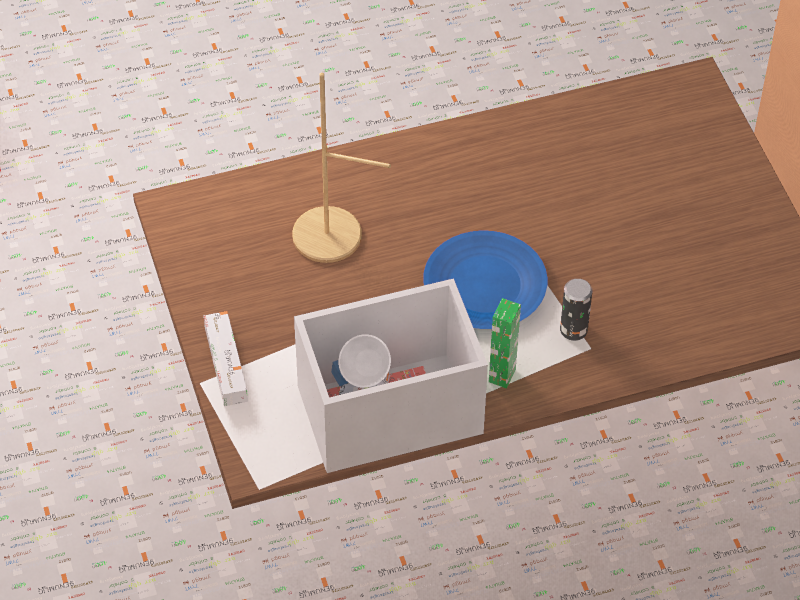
the bowl at (364, 361) depth from viewpoint - 4.10 m
the can at (576, 309) depth from viewpoint - 4.22 m
the box at (504, 343) depth from viewpoint - 4.13 m
the surface at (321, 240) depth from viewpoint - 4.43 m
the surface at (61, 279) depth from viewpoint - 5.39 m
the surface at (98, 22) depth from viewpoint - 5.90 m
lens-to-surface at (104, 187) distance - 5.56 m
